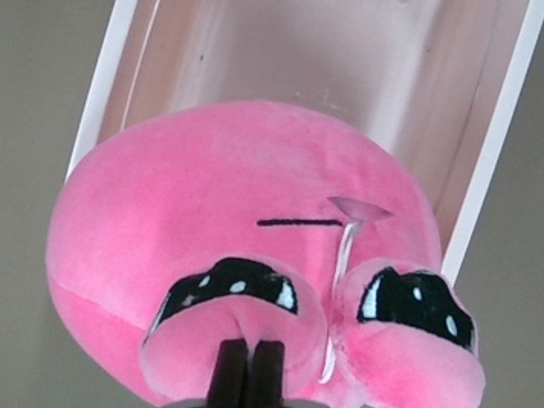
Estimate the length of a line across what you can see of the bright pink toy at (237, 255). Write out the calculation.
True size ≈ 13.8 cm
Opposite edges: (49, 237), (439, 275)
Apparent size = √((439 − 49)² + (275 − 237)²) = 392 px
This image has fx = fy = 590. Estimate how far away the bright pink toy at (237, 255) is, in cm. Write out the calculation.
Depth = focal length × true size / apparent size = 590 × 13.8 / 392 = 20.8 cm
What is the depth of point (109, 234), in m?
0.203
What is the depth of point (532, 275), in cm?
49.4
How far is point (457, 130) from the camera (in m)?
0.396
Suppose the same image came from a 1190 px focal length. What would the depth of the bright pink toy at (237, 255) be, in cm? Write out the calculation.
Depth = focal length × true size / apparent size = 1190 × 13.8 / 392 = 41.9 cm
